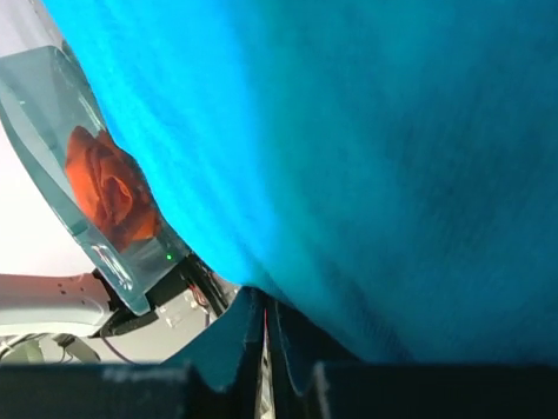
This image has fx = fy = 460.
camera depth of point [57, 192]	36.1 cm
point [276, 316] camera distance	10.3 cm
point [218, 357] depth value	7.9 cm
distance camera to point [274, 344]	8.7 cm
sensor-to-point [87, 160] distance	50.8 cm
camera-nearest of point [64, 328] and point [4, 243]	Point [64, 328]
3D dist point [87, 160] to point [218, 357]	48.1 cm
